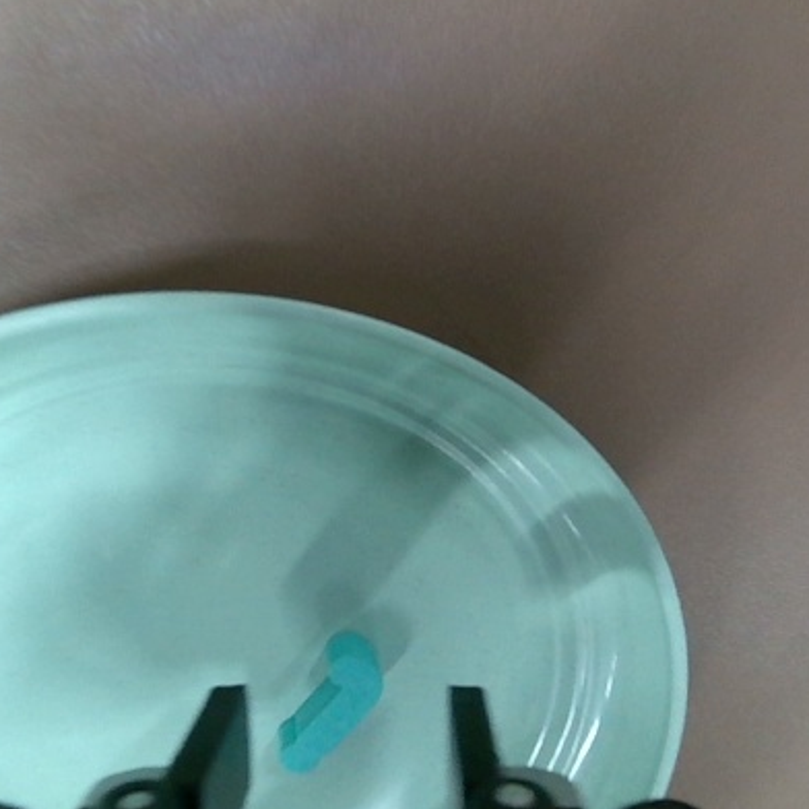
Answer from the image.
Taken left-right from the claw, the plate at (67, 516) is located 5.2 cm to the left.
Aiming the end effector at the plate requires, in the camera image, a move up.
